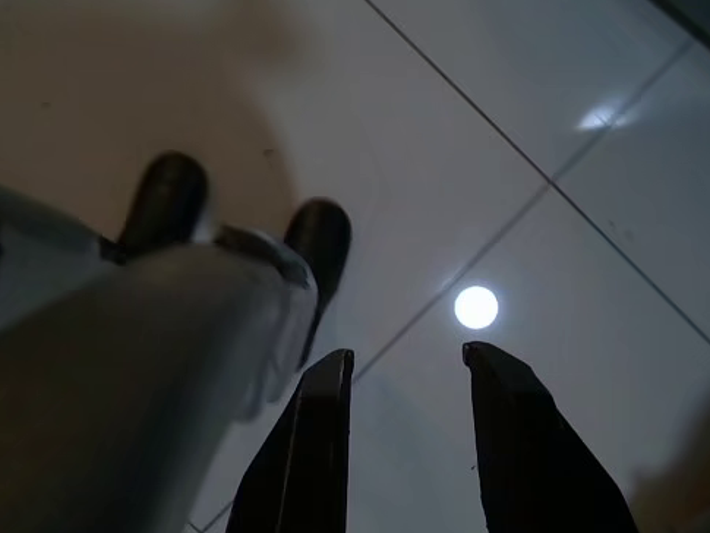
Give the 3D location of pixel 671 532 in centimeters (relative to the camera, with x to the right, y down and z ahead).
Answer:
(33.4, 28.1, 62.5)

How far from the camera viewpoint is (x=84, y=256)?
1.243 ft

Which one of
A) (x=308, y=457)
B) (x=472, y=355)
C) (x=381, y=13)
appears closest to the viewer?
(x=308, y=457)

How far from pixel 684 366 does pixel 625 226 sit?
0.539 ft

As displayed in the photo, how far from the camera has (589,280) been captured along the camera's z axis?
612 mm

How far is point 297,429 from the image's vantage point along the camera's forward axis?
0.275 feet

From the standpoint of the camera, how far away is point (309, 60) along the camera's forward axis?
0.589m

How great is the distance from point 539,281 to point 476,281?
0.065 metres

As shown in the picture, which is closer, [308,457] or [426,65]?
[308,457]

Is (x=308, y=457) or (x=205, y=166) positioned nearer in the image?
(x=308, y=457)

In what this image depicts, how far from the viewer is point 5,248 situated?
313 mm

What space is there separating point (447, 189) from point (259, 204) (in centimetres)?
19.4

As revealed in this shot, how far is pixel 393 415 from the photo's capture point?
0.646m

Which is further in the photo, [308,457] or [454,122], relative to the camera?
[454,122]

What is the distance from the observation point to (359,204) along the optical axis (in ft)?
2.007

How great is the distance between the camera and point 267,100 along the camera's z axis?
1.963 feet

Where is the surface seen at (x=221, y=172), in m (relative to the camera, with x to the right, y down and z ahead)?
(-0.138, -0.098, 0.614)

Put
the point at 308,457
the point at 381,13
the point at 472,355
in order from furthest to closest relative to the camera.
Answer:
1. the point at 381,13
2. the point at 472,355
3. the point at 308,457

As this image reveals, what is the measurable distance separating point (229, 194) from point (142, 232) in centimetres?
9.4

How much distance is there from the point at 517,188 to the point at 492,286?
10.4 cm

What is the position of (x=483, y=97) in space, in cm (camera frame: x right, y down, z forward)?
(12.8, -16.8, 58.6)

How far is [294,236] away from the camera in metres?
0.605

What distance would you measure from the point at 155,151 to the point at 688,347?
0.592 meters
